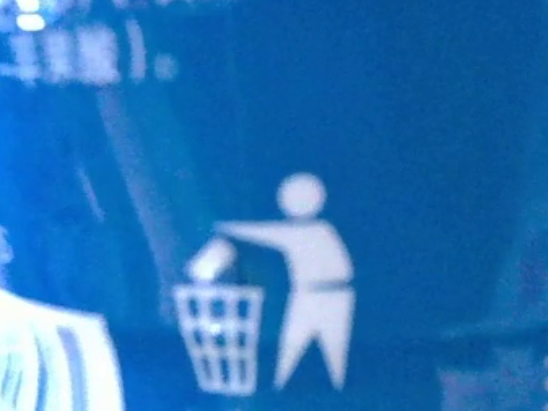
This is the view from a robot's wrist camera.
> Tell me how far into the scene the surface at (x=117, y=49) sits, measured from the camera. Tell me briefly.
2 inches from the camera.
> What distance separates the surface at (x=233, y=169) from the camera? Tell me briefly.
The surface at (x=233, y=169) sits about 2 inches away.
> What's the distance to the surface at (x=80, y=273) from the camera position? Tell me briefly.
Around 2 inches.
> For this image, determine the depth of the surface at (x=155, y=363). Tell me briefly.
It's about 2 inches away.
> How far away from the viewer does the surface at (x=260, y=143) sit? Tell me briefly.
Around 2 inches.
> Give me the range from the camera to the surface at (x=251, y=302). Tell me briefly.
2 inches.
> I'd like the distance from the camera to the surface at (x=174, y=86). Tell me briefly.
It's 2 inches away.
